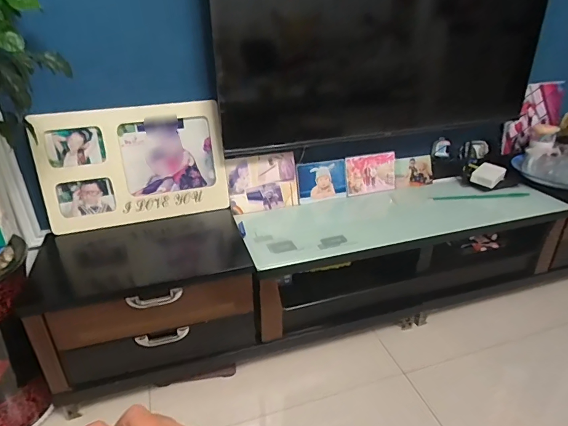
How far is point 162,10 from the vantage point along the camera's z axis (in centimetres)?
105.4

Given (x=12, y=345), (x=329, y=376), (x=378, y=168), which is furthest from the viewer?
(x=378, y=168)

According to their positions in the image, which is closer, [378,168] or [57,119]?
[57,119]

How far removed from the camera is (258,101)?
2721 millimetres

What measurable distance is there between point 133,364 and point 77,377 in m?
0.140

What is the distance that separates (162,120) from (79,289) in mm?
613

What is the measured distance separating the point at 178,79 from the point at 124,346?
2.436ft

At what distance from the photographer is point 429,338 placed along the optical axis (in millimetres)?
1328

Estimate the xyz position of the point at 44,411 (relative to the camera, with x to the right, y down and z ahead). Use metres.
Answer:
(-0.651, 0.540, 1.094)

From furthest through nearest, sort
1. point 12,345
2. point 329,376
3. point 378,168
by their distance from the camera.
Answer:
point 378,168 → point 329,376 → point 12,345

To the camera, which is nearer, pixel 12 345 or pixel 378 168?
pixel 12 345

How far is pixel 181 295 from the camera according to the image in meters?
1.040

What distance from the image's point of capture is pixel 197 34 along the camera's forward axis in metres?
1.068

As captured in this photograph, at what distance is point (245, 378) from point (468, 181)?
0.977m

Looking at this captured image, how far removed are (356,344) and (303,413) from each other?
275 millimetres

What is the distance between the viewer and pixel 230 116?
286.0 centimetres

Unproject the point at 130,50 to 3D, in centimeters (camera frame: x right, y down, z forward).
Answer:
(-42.6, -44.9, 111.3)

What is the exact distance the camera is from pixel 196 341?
112.5cm

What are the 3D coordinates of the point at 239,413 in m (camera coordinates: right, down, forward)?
(-0.139, 0.620, 1.245)

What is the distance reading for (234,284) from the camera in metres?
1.062

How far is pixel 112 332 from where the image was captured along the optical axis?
101.3 cm

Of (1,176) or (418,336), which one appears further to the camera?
(418,336)

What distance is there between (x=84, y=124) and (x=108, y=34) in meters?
0.253
